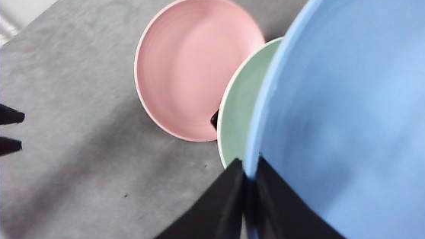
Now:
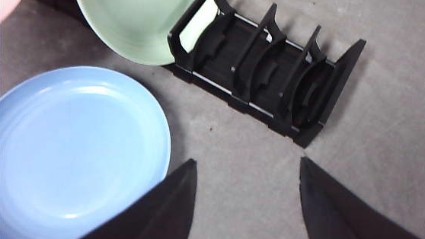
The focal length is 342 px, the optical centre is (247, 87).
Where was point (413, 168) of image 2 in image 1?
out of view
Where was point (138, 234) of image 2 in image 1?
on the gripper
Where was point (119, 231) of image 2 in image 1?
on the gripper
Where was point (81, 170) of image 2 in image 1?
out of view
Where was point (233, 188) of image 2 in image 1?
out of view
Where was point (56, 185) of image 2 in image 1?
out of view
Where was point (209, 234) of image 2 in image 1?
out of view
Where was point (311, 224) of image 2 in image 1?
on the gripper
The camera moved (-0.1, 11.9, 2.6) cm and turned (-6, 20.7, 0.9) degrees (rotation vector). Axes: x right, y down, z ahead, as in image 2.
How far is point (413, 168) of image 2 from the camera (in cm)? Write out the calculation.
Match in image 1: out of view, so can't triangulate
Depth ≈ 40.4 cm
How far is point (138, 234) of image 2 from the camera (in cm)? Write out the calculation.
Match in image 1: it moves with the camera, so can't triangulate
Depth ≈ 7.5 cm
